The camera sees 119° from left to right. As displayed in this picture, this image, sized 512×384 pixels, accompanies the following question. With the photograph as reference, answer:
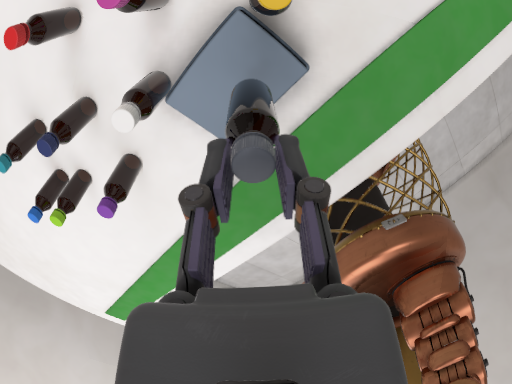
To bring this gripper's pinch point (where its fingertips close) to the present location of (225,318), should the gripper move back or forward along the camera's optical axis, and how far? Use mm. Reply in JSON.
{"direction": "back", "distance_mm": 84}

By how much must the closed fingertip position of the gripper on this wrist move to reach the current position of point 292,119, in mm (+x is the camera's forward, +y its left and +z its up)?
(140, -43, 71)

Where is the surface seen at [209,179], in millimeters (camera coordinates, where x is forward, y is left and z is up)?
(111, 21, 6)

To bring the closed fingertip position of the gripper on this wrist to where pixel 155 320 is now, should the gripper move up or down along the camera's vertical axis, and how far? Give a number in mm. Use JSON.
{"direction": "down", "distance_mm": 44}

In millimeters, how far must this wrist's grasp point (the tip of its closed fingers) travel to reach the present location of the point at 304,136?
170

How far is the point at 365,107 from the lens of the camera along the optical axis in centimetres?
25.9

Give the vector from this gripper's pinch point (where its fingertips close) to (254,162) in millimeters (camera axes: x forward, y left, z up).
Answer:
(-21, 0, 1)

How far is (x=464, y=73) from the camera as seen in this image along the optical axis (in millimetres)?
217

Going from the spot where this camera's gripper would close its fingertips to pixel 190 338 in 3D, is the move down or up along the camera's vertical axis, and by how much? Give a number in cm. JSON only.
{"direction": "down", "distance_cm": 4.6}

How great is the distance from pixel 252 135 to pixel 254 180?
2.2 cm

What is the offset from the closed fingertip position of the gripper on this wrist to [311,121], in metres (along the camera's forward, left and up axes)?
(0.137, -0.065, 0.069)

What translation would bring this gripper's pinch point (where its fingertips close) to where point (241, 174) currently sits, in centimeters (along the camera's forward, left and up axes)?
(-1.7, 0.6, -0.5)

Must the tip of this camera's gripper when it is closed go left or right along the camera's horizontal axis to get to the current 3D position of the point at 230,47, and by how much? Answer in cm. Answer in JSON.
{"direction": "left", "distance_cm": 2.1}

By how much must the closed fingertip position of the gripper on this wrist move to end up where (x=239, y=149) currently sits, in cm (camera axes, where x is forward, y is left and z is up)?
(-2.4, 0.7, 0.6)

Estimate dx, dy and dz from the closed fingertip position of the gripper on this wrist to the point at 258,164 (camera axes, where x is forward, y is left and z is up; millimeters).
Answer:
(-20, -2, 0)

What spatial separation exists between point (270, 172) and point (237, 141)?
0.023 m

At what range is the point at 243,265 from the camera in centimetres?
180.2

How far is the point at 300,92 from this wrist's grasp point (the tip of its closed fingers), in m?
0.160

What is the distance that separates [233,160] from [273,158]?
0.061ft

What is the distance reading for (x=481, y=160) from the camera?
1161 mm
